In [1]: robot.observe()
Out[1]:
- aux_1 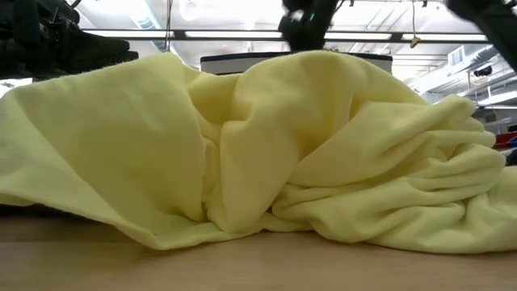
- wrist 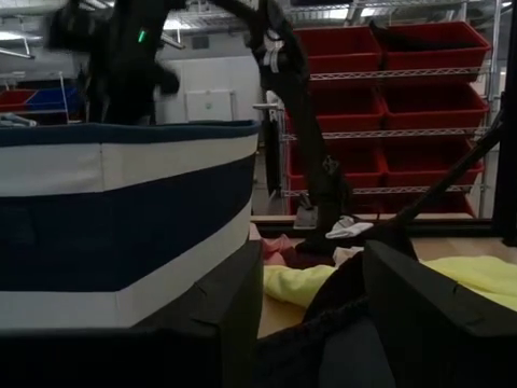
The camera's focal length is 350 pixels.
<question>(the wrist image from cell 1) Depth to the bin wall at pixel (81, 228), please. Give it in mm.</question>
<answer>160 mm</answer>
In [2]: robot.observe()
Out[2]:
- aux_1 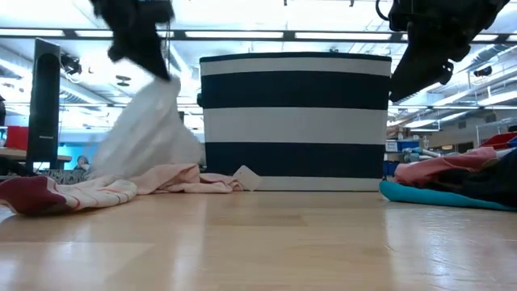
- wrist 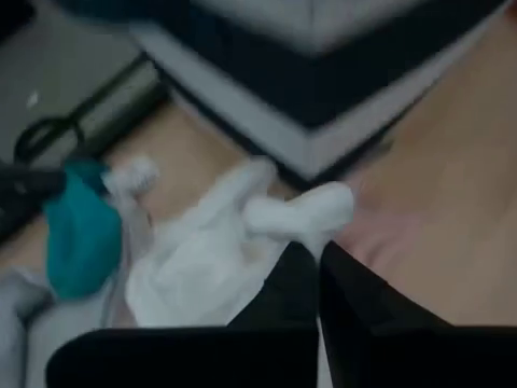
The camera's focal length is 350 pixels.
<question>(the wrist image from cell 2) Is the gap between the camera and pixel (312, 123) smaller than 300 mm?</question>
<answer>yes</answer>
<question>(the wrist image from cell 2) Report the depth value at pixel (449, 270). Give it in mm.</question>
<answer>281 mm</answer>
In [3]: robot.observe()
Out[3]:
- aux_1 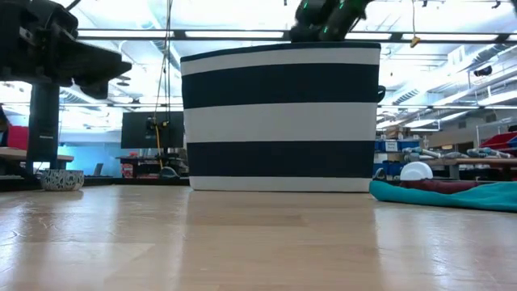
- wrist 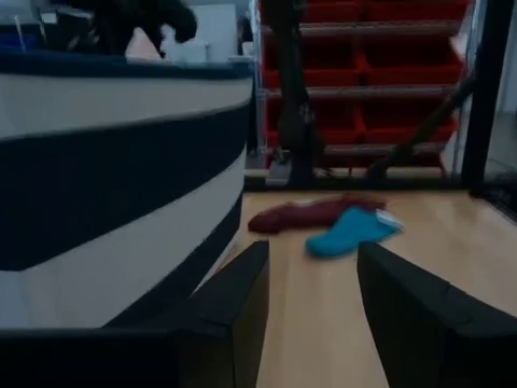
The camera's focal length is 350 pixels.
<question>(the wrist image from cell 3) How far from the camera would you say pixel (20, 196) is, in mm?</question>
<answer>175 mm</answer>
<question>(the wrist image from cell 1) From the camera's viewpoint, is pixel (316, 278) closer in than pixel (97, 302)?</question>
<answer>no</answer>
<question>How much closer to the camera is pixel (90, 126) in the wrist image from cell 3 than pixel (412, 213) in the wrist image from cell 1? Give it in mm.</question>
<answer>530 mm</answer>
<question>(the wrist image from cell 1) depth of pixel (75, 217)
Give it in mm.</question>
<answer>159 mm</answer>
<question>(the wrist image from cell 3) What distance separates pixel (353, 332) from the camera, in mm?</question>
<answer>337 mm</answer>
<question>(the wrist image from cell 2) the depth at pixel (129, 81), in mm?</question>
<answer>422 mm</answer>
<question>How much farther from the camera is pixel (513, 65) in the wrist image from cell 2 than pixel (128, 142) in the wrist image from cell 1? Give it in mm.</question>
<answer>192 mm</answer>
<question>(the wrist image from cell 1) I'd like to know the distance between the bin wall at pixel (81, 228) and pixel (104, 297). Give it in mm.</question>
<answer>33 mm</answer>
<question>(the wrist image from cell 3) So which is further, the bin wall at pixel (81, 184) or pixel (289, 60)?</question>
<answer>pixel (289, 60)</answer>
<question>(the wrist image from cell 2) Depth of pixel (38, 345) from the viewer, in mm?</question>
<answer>284 mm</answer>
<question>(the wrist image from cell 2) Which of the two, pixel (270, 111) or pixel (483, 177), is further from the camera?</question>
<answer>pixel (483, 177)</answer>
